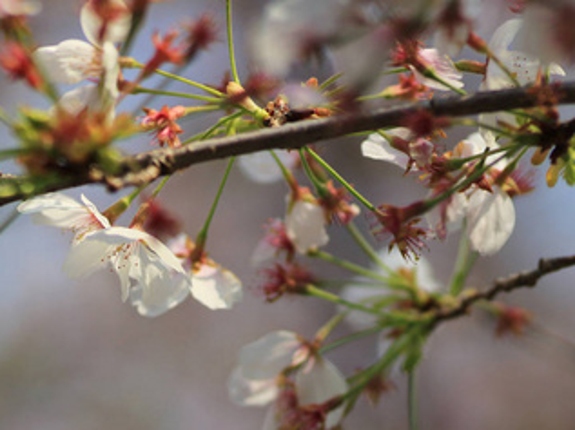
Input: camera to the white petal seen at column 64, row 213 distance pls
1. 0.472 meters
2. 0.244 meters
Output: 2. 0.244 meters
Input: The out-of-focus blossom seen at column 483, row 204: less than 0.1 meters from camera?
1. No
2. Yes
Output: 1. No
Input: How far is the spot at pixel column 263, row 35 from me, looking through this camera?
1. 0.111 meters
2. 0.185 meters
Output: 2. 0.185 meters
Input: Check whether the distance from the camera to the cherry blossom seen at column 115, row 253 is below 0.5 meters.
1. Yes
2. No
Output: 1. Yes
